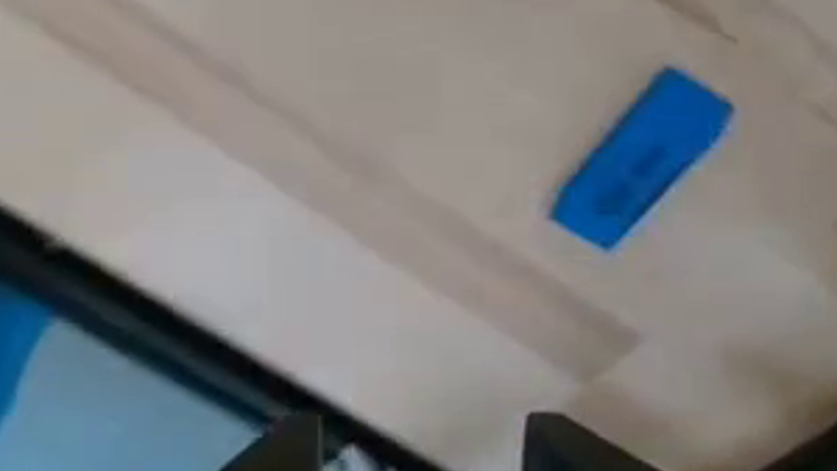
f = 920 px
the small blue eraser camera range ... 227 mm.
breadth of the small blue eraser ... 21 mm.
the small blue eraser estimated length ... 51 mm.
